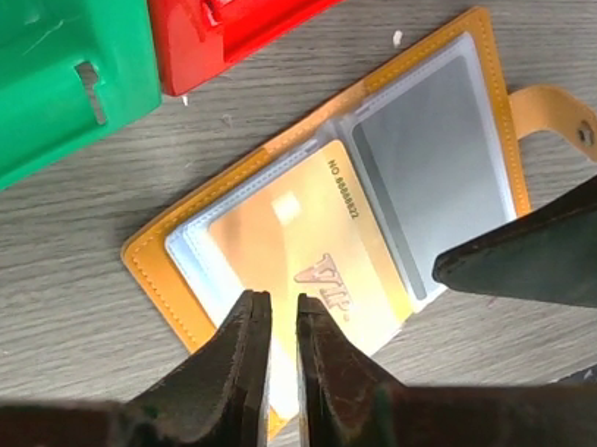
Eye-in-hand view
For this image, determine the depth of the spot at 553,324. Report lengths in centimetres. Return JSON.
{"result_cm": 31.2}
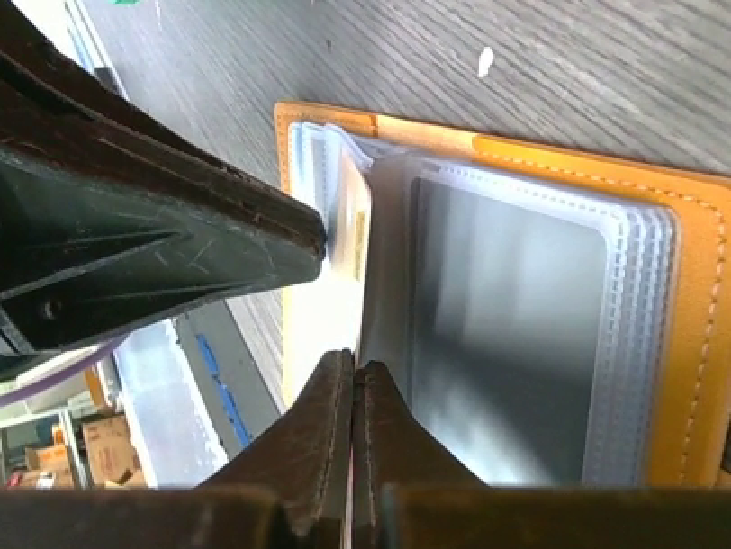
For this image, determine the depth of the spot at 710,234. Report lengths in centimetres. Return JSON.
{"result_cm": 9.1}
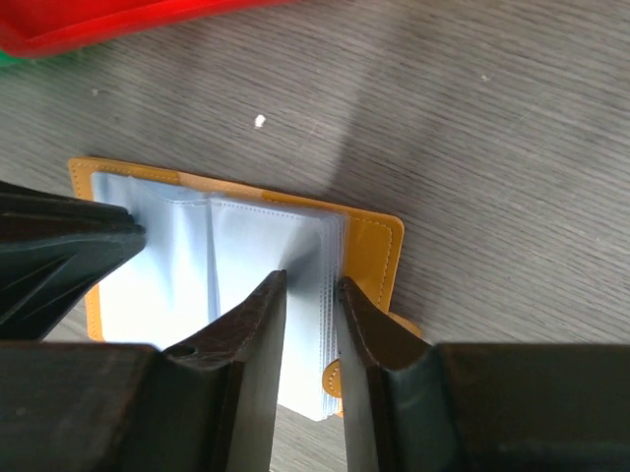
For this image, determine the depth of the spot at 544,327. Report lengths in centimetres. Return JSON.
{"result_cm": 14.6}
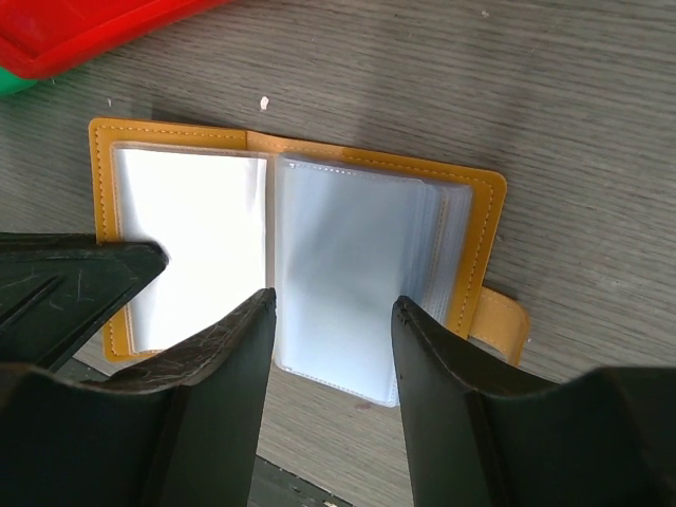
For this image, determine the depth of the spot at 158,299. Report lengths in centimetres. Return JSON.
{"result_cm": 18.0}
